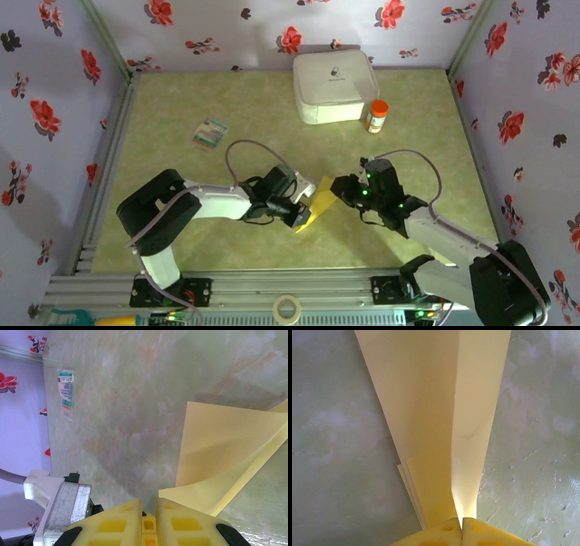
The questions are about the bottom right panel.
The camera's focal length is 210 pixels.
which way in the cam pic up or down so the jaws face the paper near (433,404)
Tell me briefly.
It's up.
Forward gap along the tool axis between gripper tips and the paper near (433,404)? Round it. Tell me briefly.
Approx. 3 cm.
For alignment with the paper near (433,404), is a left correction of the hand required?
Yes
